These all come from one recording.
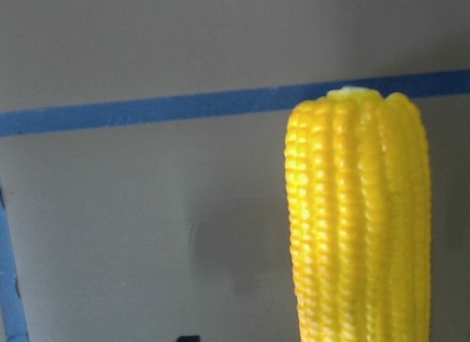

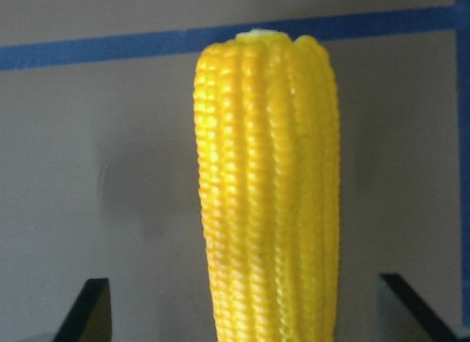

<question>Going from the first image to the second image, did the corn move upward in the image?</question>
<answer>yes</answer>
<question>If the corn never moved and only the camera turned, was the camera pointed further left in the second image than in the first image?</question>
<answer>no</answer>
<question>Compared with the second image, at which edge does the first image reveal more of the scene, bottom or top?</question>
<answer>top</answer>
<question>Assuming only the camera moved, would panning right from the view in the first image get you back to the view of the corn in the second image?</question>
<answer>yes</answer>
